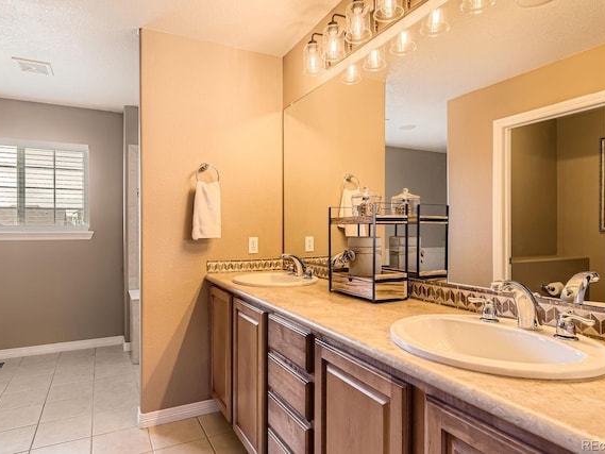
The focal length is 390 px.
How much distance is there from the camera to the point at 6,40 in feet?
8.11

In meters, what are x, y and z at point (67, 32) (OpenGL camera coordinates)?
(-1.40, 1.16, -2.38)

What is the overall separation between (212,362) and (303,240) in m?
0.95

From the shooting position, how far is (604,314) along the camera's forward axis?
1.05 meters

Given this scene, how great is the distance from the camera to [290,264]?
269cm

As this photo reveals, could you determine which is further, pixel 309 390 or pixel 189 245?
pixel 189 245

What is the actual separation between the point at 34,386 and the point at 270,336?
235cm

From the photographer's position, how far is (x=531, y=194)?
50.2 inches

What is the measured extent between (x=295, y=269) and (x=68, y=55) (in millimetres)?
2105

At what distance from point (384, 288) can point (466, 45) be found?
990 mm

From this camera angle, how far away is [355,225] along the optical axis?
6.69ft

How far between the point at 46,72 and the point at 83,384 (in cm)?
235

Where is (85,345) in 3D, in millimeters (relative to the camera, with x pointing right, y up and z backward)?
(-2083, -1135, -3817)

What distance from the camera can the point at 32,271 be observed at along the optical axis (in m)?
3.62

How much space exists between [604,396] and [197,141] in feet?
7.63

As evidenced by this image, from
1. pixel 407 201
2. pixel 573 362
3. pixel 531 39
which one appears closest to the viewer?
pixel 573 362

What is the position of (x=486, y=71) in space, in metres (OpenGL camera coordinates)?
(0.66, 0.55, -1.39)

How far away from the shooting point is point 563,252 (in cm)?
117

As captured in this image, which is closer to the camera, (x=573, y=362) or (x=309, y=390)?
(x=573, y=362)

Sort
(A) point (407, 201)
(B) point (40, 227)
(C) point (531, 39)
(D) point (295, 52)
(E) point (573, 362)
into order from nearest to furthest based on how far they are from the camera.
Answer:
(E) point (573, 362), (C) point (531, 39), (A) point (407, 201), (D) point (295, 52), (B) point (40, 227)

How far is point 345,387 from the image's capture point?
3.82ft

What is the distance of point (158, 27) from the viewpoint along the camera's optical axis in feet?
7.70

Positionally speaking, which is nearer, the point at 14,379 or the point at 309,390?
the point at 309,390
